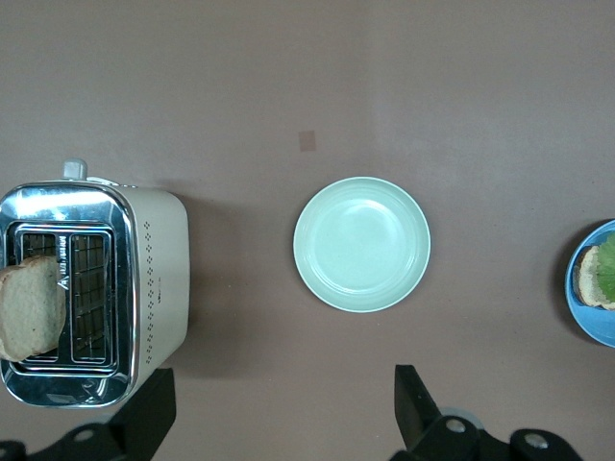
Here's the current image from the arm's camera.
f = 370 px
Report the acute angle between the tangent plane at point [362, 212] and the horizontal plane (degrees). ~5 deg
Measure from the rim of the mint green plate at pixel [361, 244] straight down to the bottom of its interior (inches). ~0.6in
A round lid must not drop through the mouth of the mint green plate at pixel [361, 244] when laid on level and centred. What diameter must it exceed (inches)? ~7.2in
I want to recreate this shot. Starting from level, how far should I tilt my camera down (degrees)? ~87 deg
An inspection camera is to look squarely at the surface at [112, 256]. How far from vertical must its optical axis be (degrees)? ~1 deg
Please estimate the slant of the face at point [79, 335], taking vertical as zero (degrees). ~34 deg
